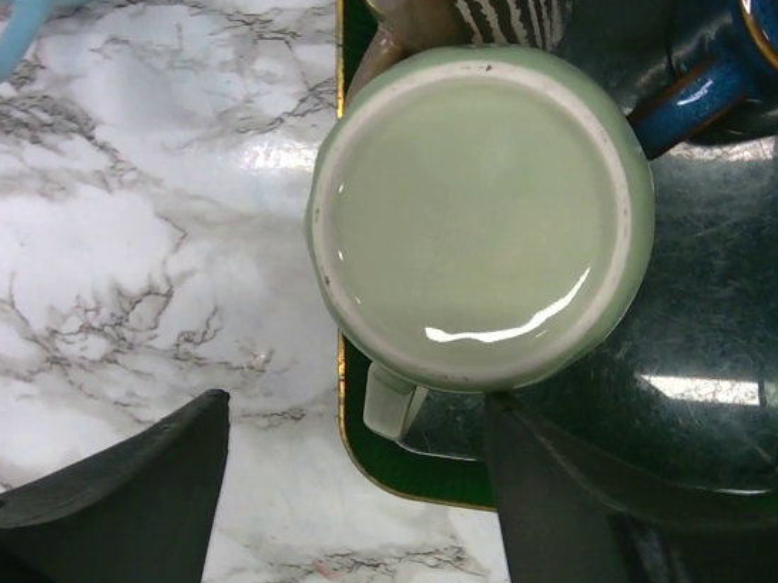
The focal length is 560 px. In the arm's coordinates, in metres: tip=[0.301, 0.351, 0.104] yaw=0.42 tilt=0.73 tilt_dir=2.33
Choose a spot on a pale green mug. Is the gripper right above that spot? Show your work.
Pale green mug: at (482, 215)
Where the gripper would land: (366, 394)
Error right in the image ≈ 0.034 m
Error up in the image ≈ 0.048 m
Image right, in the arm's axes = (cos(yaw), sin(yaw)) = (cos(0.42), sin(0.42)) = (0.913, 0.408)
Image up, in the arm's axes = (-sin(yaw), cos(yaw)) = (-0.408, 0.913)
Move = error right × image right + error up × image up = 0.034 × (0.913, 0.408) + 0.048 × (-0.408, 0.913) = (0.011, 0.058) m
New position = tip + move = (0.301, 0.351) + (0.011, 0.058) = (0.312, 0.409) m
Distance to move = √(0.011² + 0.058²) = 0.059 m
Lined up (within 0.02 m)? 0.059 ≥ 0.02, so no
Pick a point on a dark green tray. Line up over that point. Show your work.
Dark green tray: at (717, 415)
Where the gripper would land: (366, 394)
Error right in the image ≈ 0.109 m
Error up in the image ≈ -0.023 m
Image right, in the arm's axes = (cos(yaw), sin(yaw)) = (cos(0.42), sin(0.42)) = (0.913, 0.408)
Image up, in the arm's axes = (-sin(yaw), cos(yaw)) = (-0.408, 0.913)
Move = error right × image right + error up × image up = 0.109 × (0.913, 0.408) + (-0.023) × (-0.408, 0.913) = (0.109, 0.023) m
New position = tip + move = (0.301, 0.351) + (0.109, 0.023) = (0.410, 0.374) m
Distance to move = √(0.109² + 0.023²) = 0.111 m
Lined up before the move (within 0.02 m)? 0.111 ≥ 0.02, so no
